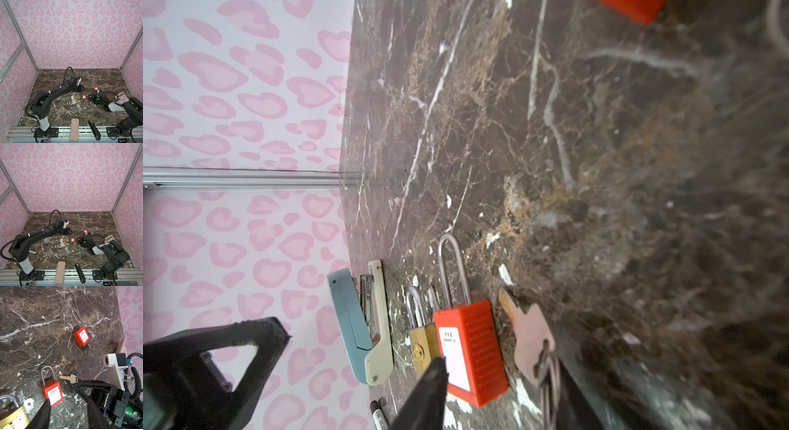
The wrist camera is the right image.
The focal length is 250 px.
Question: Give the straight-line distance between the red padlock at (473, 352) and the tool tip. Measure in mm. Roughly is fine. Tell me briefly.
Answer: Straight-line range from the fingertips to the red padlock at (473, 352): 36 mm.

